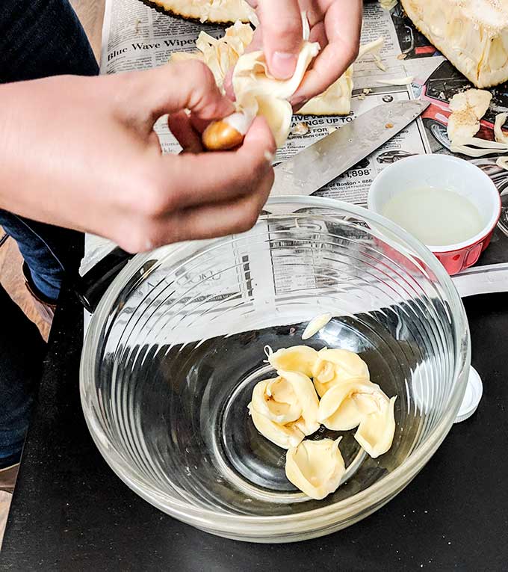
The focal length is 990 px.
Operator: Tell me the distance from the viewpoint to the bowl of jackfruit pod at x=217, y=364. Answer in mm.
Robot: 748
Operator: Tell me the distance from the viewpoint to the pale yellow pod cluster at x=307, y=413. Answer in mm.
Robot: 687
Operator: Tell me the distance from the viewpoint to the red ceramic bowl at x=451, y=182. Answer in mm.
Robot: 824
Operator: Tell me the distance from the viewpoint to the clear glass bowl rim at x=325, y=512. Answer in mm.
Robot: 586
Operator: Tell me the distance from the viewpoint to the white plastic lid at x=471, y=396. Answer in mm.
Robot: 705
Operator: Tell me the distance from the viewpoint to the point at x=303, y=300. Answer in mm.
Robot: 770
